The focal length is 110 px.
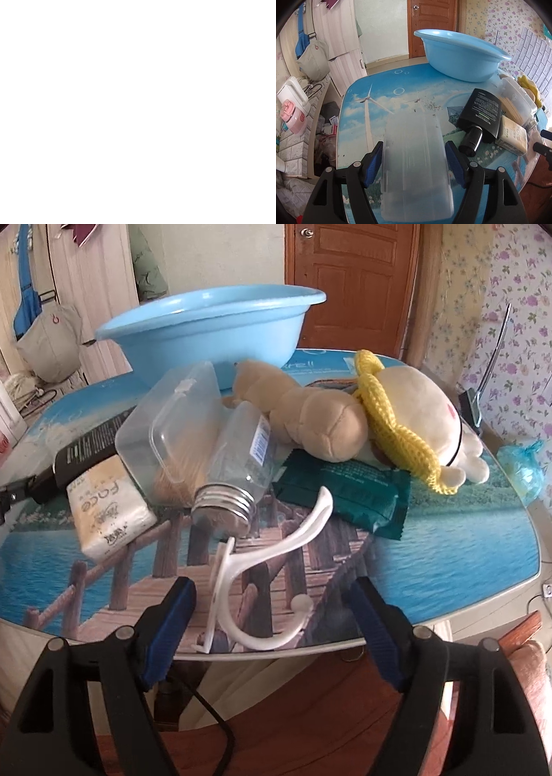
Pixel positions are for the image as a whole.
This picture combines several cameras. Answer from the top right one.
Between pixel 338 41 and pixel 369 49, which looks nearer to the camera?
pixel 338 41

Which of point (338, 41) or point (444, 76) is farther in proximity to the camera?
point (338, 41)

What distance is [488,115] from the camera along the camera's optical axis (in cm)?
12.2

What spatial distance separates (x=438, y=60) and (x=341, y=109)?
0.220 metres

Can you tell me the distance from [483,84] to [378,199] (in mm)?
298

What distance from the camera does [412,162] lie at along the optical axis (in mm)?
96

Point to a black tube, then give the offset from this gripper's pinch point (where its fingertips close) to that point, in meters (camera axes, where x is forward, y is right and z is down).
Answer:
[481, 110], offset (-0.003, 0.094, -0.042)

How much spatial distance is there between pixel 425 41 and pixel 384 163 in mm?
221

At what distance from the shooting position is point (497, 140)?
11.1 cm

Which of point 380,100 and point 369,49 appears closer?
point 380,100

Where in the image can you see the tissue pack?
[512,136]

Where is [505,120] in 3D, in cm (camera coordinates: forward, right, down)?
(11.5, 13.5, 0.8)

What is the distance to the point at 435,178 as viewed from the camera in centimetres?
8.4

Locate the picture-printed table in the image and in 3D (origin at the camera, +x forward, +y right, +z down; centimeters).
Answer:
(383, 96), at (18.6, -5.8, -3.5)

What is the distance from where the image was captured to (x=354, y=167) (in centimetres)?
6.5

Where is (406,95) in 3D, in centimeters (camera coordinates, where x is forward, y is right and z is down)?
(18.4, -1.4, -3.5)

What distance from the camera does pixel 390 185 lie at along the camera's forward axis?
0.081 m

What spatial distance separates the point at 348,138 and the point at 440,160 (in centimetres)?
12.9

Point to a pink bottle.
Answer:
[295, 120]

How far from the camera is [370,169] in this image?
0.231ft

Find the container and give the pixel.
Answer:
[517,98]

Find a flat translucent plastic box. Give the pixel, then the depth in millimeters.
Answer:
(416, 168), 91 millimeters

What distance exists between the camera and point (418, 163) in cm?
9.5
